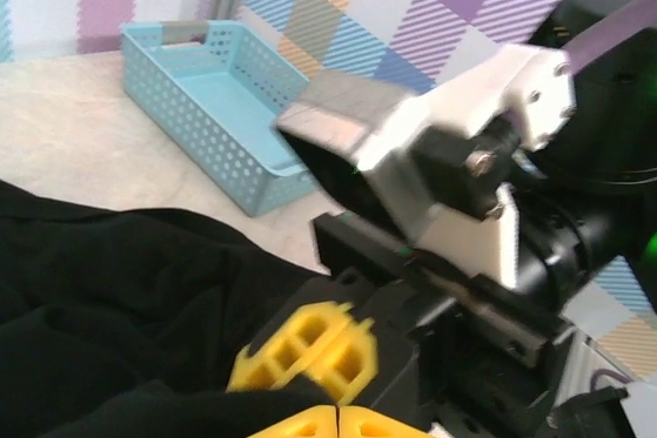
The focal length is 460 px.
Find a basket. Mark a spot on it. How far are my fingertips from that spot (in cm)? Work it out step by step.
Where the fingertips would meet: at (339, 433), depth ≈ 9.3 cm
Basket: at (205, 80), depth ≈ 70.5 cm
Forward = object depth - fingertip depth = 70.5 - 9.3 = 61.2 cm
Right of the fingertips ≈ -20.1 cm
Down from the fingertips ≈ -30.9 cm
Distance = sqrt(forward^2 + right^2 + down^2) = sqrt(61.2^2 + (-20.1)^2 + (-30.9)^2) = 71.4 cm
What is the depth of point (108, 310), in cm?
39.4
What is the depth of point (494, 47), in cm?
61.0
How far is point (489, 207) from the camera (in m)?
0.12
